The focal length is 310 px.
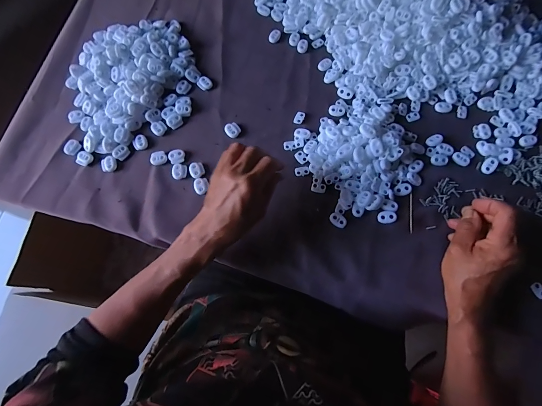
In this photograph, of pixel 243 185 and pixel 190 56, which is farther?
pixel 190 56

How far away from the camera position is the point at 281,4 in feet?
1.59

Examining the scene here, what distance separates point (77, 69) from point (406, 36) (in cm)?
47.7

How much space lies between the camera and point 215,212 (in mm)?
321

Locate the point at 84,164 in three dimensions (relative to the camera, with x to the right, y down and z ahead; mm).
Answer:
(-256, -53, 422)

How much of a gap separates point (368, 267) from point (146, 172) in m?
0.31

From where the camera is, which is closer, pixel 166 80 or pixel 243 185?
pixel 243 185

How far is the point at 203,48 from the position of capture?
472mm

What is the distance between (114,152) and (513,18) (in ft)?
1.97

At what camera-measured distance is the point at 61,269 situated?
2.377ft

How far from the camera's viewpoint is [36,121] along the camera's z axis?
0.45 metres

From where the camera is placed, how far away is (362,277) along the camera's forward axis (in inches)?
14.44

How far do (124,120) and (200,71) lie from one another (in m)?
0.13

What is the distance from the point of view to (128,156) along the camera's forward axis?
42.5cm

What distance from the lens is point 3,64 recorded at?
1167 millimetres

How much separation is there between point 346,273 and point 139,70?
393 millimetres

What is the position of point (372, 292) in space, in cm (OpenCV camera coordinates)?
(12.2, 10.8, 36.8)

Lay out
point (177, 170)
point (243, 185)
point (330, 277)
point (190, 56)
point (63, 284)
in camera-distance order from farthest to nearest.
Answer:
point (63, 284) > point (190, 56) > point (177, 170) > point (330, 277) > point (243, 185)

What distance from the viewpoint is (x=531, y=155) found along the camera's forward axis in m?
0.41

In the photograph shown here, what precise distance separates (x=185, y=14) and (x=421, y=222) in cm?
47.9

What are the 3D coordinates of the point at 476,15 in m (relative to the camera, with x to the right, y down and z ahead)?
(0.283, -0.258, 0.422)

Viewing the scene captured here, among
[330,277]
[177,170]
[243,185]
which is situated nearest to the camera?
[243,185]

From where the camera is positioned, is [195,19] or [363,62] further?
[195,19]
